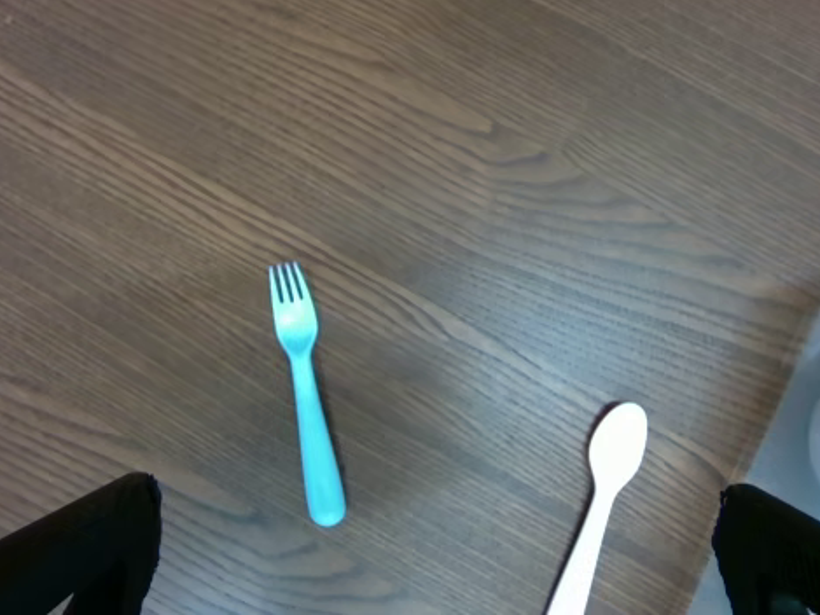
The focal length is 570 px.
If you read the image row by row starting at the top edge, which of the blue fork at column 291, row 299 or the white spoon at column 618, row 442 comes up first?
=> The blue fork
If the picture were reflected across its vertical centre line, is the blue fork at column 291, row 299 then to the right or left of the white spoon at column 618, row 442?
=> Right
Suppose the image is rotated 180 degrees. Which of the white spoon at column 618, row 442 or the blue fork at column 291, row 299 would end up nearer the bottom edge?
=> The blue fork
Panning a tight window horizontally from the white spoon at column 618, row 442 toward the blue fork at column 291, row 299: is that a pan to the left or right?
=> Left
